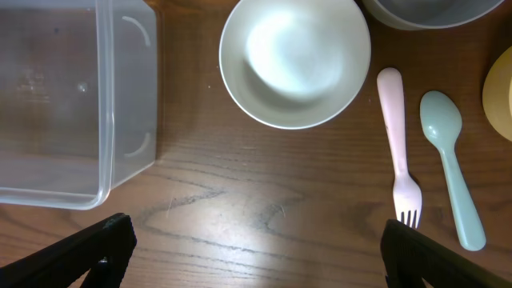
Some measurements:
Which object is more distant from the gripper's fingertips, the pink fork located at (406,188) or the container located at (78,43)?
container
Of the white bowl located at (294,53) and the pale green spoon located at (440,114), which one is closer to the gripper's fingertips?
white bowl
